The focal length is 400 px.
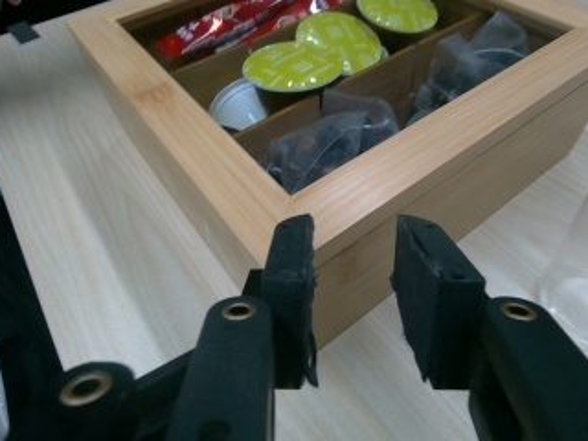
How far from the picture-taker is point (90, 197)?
0.909 ft

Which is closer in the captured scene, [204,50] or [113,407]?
[113,407]

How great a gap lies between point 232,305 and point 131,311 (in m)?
0.172

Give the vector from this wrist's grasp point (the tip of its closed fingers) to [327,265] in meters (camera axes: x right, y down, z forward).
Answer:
(-0.004, 0.010, 0.031)

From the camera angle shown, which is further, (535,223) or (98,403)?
(535,223)

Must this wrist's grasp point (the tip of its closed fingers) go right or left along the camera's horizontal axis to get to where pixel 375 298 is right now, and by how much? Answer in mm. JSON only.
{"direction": "right", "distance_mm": 26}

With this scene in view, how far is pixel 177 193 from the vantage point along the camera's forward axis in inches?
9.24

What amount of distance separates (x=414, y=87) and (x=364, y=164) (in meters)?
0.118

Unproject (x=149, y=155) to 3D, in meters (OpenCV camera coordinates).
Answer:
(-0.086, -0.039, 0.246)

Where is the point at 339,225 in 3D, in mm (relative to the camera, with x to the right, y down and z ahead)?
(15, 2, 134)

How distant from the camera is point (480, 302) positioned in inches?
2.78

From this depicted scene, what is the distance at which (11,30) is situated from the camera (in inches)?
17.25

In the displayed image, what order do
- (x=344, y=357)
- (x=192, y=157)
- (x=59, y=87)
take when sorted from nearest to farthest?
(x=192, y=157)
(x=344, y=357)
(x=59, y=87)

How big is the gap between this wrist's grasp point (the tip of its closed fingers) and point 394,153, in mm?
57

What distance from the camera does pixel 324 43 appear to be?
23.5 cm

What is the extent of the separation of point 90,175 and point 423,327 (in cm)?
27.6

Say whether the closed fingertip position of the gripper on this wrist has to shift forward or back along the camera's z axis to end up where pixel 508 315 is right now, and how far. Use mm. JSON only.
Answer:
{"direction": "back", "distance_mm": 46}

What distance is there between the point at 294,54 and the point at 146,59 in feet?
0.254

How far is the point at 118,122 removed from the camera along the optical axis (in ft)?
1.068

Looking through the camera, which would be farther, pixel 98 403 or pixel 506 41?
pixel 506 41

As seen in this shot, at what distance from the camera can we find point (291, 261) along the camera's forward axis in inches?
3.11

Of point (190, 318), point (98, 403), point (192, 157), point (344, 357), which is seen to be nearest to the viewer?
point (98, 403)

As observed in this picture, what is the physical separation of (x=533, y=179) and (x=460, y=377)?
215mm

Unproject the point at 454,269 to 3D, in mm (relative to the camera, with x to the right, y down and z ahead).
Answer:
(31, 9, 74)

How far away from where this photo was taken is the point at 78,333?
21.7cm

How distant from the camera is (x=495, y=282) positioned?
0.685 ft

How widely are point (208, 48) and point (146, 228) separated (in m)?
0.118
